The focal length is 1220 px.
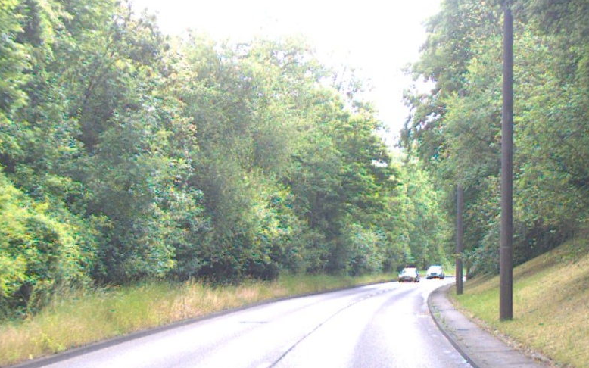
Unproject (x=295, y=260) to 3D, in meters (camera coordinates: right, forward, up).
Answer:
(0.08, 73.49, -4.41)

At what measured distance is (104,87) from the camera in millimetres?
31872

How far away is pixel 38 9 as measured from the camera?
2807cm

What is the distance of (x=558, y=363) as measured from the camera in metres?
18.3

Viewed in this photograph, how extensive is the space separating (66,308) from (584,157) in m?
15.3

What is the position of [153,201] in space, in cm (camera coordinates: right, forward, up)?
(-347, 3036, -42)

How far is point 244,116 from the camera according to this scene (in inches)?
1758

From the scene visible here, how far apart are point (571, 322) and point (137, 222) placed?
1196cm

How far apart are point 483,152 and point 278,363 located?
36919 millimetres

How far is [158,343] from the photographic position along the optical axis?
2429 cm

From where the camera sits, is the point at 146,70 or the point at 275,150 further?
the point at 275,150

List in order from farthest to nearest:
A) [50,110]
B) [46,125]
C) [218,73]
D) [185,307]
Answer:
[218,73]
[185,307]
[50,110]
[46,125]

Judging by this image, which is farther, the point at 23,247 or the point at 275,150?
the point at 275,150

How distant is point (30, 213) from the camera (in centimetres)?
2398

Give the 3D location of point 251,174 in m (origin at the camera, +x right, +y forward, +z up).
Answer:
(-1.64, 47.51, 0.34)

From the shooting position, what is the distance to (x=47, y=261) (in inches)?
934

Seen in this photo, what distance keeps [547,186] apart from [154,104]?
32.2 ft

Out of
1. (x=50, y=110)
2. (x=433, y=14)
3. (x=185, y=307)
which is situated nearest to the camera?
(x=50, y=110)

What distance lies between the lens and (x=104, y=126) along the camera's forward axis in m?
33.6

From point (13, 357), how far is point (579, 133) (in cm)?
1993

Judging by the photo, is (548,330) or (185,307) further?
(185,307)

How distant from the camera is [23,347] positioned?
61.1 ft

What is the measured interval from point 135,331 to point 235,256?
23872 mm
